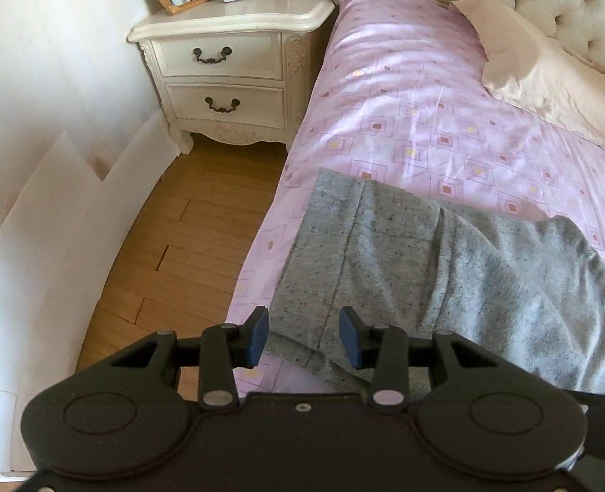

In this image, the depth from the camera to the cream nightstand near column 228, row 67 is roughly 0.613 m.
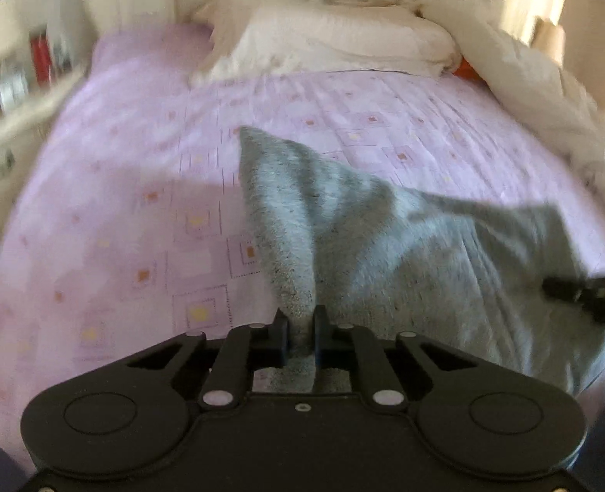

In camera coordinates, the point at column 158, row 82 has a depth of 0.379 m.
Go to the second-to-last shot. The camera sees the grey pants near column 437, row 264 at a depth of 0.196 m.
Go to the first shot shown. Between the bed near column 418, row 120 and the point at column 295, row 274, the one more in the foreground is the point at column 295, row 274.
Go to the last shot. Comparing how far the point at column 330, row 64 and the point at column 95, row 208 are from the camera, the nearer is the point at column 95, row 208.
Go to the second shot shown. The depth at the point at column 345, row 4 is 0.591 m.
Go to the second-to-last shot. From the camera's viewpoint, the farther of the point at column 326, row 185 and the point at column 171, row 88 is the point at column 171, row 88.
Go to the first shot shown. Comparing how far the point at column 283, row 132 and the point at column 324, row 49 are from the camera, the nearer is the point at column 324, row 49.
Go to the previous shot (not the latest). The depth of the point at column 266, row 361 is 0.188 m.
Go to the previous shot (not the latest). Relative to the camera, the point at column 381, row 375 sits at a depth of 0.068 m.
